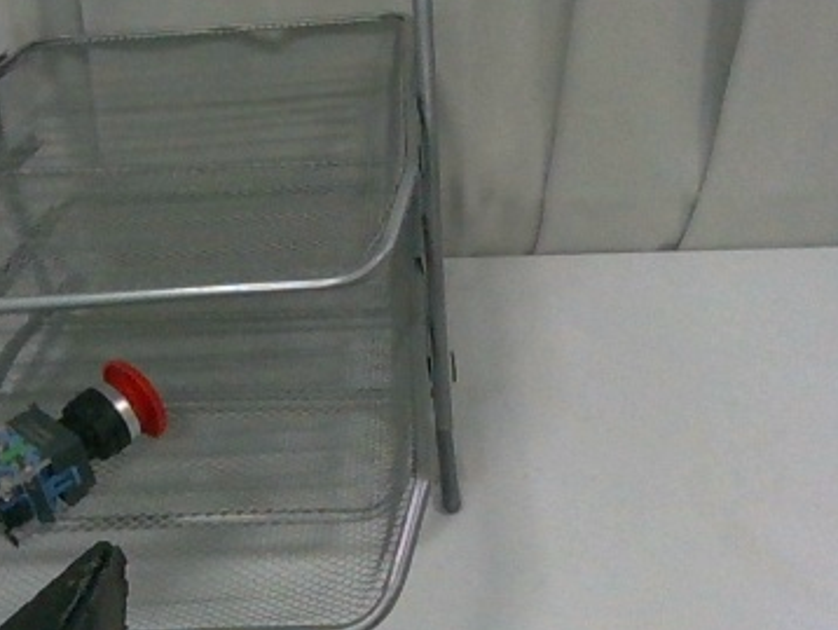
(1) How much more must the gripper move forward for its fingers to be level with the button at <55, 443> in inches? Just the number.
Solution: 8.6
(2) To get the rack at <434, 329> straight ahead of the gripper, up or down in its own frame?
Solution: down
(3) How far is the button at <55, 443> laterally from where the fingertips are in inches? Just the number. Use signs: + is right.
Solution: -5.6
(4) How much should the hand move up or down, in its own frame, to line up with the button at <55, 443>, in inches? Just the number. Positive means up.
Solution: -5.9
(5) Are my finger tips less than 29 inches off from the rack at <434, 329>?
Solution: yes
